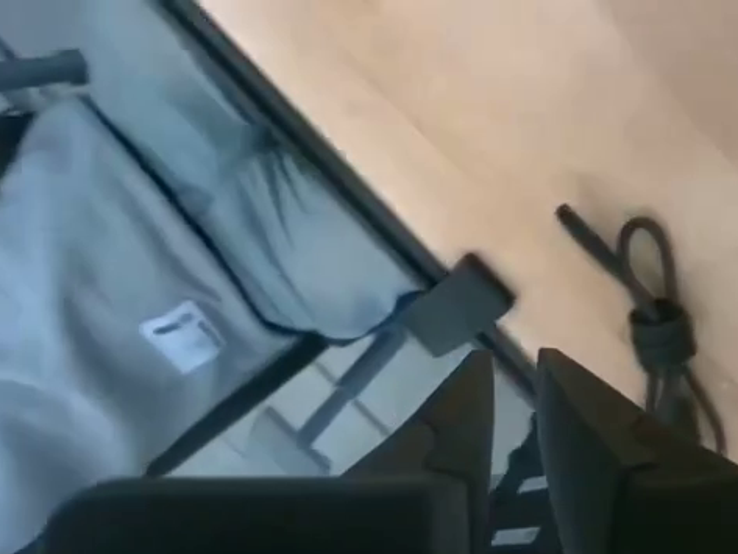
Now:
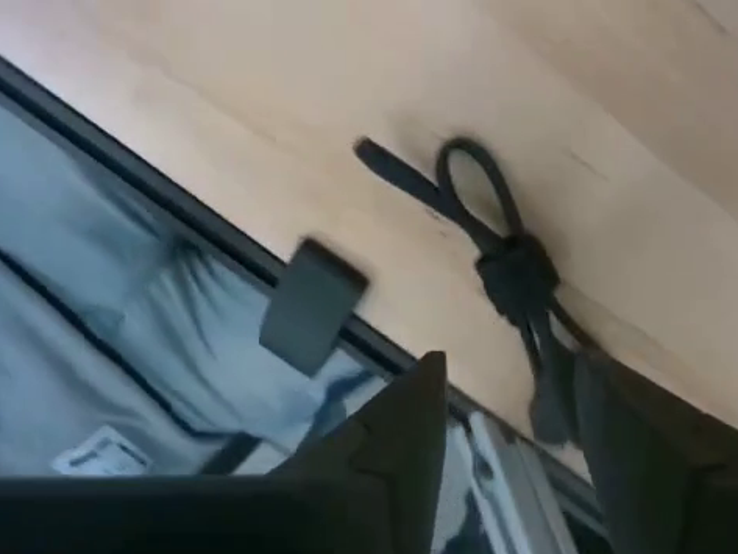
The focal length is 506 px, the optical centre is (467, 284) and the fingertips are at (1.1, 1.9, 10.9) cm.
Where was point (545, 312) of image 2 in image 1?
[679, 374]
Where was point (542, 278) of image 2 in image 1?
[685, 347]
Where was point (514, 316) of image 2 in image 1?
[651, 367]
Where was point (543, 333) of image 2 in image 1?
[670, 385]
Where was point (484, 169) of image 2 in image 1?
[661, 250]
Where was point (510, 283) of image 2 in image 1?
[659, 345]
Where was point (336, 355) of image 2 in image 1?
[463, 345]
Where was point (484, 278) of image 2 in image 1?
[635, 333]
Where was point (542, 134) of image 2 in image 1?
[718, 231]
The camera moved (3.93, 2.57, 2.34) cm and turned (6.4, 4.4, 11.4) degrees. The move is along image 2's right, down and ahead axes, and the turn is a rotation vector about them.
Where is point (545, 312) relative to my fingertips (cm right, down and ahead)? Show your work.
Match in image 1: (679, 374)
Lens distortion: small
Corrected for the turn = (679, 374) rotated by (-6.4, -4.4, -11.4) degrees = (658, 390)
Parallax in x = 658 - 545 = 113 px
Pixels from centre = 658 - 467 = 191 px
Depth = (focal length * move right - pixels from centre * move ahead) / parallax = (506 * 3.93 - 191 * 2.34) / 113 = (1988.58 - 446.94) / 113 = 1541.64 / 113 = 13.6 cm
Right of the camera = (x - centre x) * depth / focal length = (545 - 467) * 13.6 / 506 = 2.1 cm
Down from the camera = (y - centre y) * depth / focal length = (312 - 284) * 13.6 / 506 = 0.8 cm
Offset = (right, down, depth) - fingertips = (2.1, 0.8, 13.6) - (1.1, 1.9, 10.9) = (1.0, -1.1, 2.7) cm
Between the fingers? no
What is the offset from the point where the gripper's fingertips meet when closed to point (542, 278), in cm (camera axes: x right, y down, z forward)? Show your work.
Match in image 1: (685, 347)
Lens distortion: small
Corrected for the turn = (685, 347) rotated by (-6.4, -4.4, -11.4) degrees = (657, 362)
Parallax in x = 657 - 542 = 115 px
Pixels from centre = 657 - 467 = 190 px
Depth = (focal length * move right - pixels from centre * move ahead) / parallax = (506 * 3.93 - 190 * 2.34) / 115 = (1988.58 - 444.6) / 115 = 1543.98 / 115 = 13.4 cm
Right of the camera = (x - centre x) * depth / focal length = (542 - 467) * 13.4 / 506 = 2.0 cm
Down from the camera = (y - centre y) * depth / focal length = (278 - 284) * 13.4 / 506 = -0.2 cm
Offset = (right, down, depth) - fingertips = (2.0, -0.2, 13.4) - (1.1, 1.9, 10.9) = (0.9, -2.1, 2.5) cm
Between the fingers? no
